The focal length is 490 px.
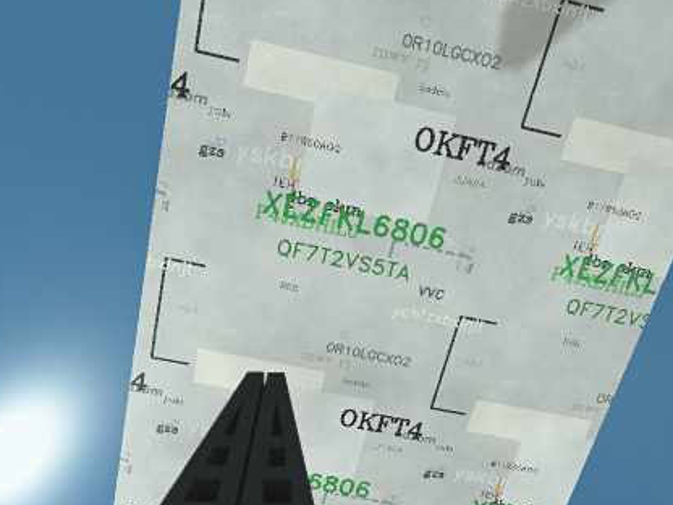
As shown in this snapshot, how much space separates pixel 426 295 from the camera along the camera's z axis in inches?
8.01

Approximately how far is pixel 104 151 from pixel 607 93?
0.19m

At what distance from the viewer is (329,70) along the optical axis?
0.18m

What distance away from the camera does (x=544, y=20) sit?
177 millimetres

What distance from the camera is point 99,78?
0.17 metres

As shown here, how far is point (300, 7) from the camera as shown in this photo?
17.0 cm

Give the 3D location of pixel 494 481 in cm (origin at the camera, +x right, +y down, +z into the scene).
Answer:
(7.4, 10.7, 23.2)

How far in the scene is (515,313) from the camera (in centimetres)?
20.9

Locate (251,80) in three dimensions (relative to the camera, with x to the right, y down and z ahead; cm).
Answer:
(-3.1, -6.3, 17.5)

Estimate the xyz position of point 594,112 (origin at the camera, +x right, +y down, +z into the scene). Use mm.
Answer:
(97, -53, 188)

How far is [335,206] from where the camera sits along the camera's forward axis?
0.625ft

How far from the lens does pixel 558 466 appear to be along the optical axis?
232 millimetres

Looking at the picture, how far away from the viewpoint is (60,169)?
0.588 feet
